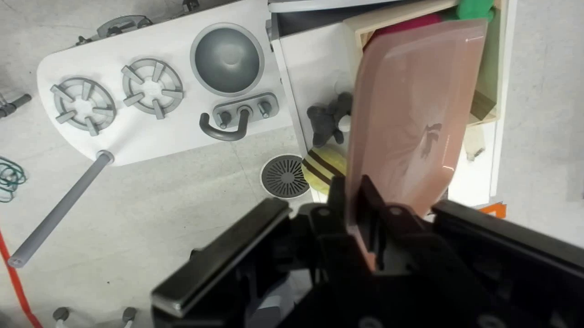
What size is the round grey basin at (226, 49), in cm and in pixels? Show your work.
True size ≈ 15.5 cm
Opposite edges: (227, 23), (227, 96)
Size in the image = 96 - 23 = 73 px
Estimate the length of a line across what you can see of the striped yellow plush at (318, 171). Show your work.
True size ≈ 5.1 cm
Opposite edges: (308, 183), (336, 152)
Size in the image = sqrt((336 - 308)^2 + (183 - 152)^2) = 42 px
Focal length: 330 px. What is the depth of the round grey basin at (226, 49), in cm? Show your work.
Distance = focal length * true size / size in the image = 330 * 15.5 / 73 = 70.1 cm
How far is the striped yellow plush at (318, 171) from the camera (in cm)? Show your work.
Distance = focal length * true size / size in the image = 330 * 5.1 / 42 = 40.1 cm
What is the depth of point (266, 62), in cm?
73.8
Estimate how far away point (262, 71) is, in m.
0.747
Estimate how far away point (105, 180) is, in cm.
143.1
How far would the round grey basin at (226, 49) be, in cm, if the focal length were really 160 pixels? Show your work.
Distance = focal length * true size / size in the image = 160 * 15.5 / 73 = 34.0 cm
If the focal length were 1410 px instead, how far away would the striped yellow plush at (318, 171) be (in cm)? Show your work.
Distance = focal length * true size / size in the image = 1410 * 5.1 / 42 = 171.2 cm
